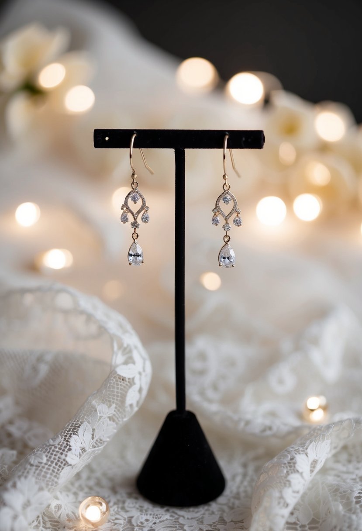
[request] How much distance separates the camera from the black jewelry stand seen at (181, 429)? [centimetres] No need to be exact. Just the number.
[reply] 32
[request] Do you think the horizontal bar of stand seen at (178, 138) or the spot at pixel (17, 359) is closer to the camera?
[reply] horizontal bar of stand seen at (178, 138)
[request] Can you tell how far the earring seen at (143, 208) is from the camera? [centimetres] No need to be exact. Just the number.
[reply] 30
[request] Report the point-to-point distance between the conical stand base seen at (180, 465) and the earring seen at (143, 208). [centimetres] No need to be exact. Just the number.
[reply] 10
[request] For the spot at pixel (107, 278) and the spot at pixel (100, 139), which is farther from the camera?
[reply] spot at pixel (107, 278)
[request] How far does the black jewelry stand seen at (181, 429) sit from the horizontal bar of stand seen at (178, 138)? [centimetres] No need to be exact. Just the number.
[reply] 11
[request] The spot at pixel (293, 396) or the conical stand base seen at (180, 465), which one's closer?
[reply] conical stand base seen at (180, 465)
